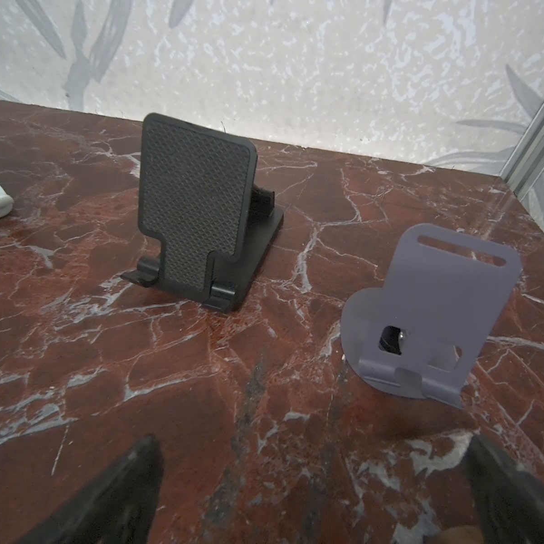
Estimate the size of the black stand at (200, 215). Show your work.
Real size ≈ 10.0 cm
Edges: (179, 294), (223, 132)
Size in pixels = √((223 - 179)² + (294 - 132)²) = 168 px
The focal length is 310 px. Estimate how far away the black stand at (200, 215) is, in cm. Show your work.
Distance from the camera = focal length · real size / size in pixels = 310 · 10.0 / 168 = 18.5 cm
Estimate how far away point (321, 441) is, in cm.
16.8
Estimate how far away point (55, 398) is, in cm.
16.2
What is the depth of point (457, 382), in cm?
17.0
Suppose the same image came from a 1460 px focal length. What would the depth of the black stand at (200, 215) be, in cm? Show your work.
Distance from the camera = focal length · real size / size in pixels = 1460 · 10.0 / 168 = 86.9 cm
